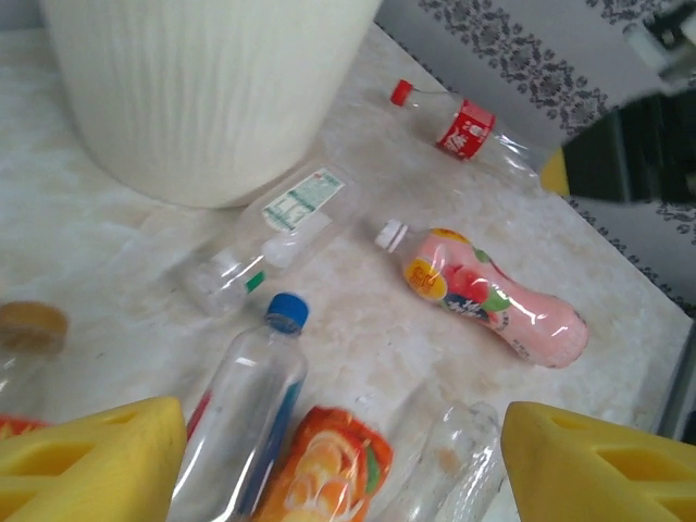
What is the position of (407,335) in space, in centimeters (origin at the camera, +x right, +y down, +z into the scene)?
(6.0, 6.4, 38.6)

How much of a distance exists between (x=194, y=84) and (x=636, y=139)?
10.66 inches

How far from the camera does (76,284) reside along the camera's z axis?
1.025ft

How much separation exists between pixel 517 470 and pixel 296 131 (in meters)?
0.308

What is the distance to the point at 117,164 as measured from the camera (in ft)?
1.149

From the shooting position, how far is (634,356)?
474mm

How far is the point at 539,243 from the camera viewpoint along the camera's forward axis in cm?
52.4

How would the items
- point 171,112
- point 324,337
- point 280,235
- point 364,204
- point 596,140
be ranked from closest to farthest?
1. point 596,140
2. point 171,112
3. point 280,235
4. point 324,337
5. point 364,204

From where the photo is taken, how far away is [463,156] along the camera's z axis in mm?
547

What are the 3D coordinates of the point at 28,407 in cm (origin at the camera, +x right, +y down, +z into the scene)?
(-19.4, 8.9, 26.3)

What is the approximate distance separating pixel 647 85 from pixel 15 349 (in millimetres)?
705

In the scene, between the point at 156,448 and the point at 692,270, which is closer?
the point at 156,448

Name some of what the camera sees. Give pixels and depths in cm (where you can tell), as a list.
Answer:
- orange-labelled bottle (326, 468): 24.4 cm
- blue-capped bottle (245, 408): 30.5 cm
- small clear bottle (277, 223)

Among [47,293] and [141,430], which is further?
[47,293]

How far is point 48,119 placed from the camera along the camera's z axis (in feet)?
1.242

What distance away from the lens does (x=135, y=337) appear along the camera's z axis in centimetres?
30.7

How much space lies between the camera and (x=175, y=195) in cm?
36.3

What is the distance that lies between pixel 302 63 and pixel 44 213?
23.3 centimetres
